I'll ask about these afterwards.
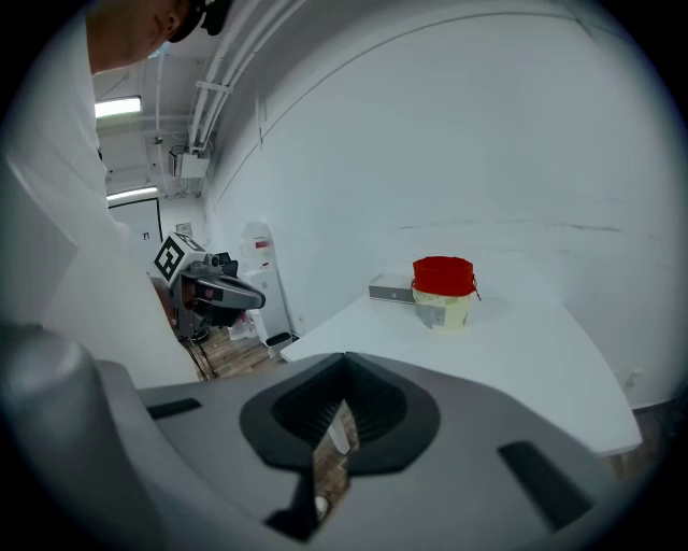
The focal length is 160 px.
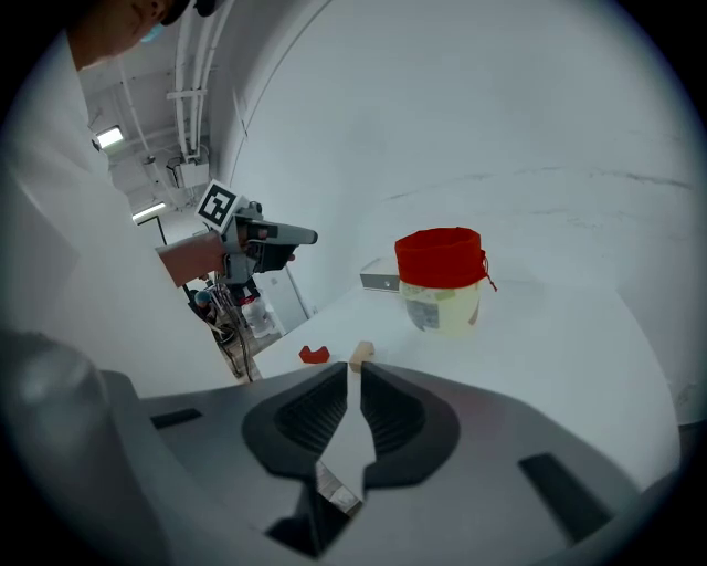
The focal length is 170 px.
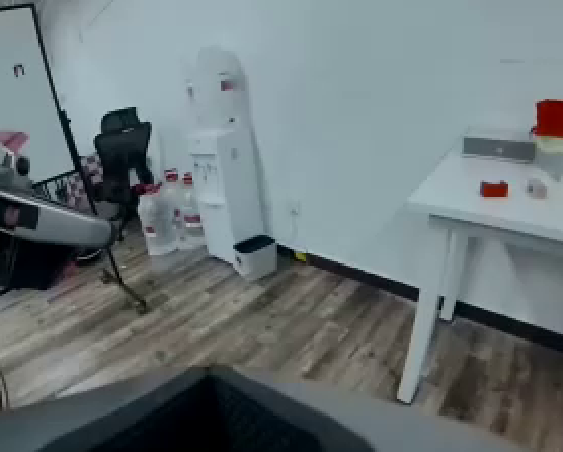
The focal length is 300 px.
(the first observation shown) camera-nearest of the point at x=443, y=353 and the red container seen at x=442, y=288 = The point at x=443, y=353
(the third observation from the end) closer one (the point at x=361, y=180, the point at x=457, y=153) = The point at x=457, y=153
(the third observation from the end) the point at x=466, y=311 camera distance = 405 mm
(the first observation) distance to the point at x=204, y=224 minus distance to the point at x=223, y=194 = 1519 mm
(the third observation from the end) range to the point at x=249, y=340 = 1741 mm
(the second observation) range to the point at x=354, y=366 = 292 mm
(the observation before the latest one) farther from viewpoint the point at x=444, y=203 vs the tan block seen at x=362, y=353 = The point at x=444, y=203
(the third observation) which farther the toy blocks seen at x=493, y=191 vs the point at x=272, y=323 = The point at x=272, y=323
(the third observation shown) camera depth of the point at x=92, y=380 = 1122 mm
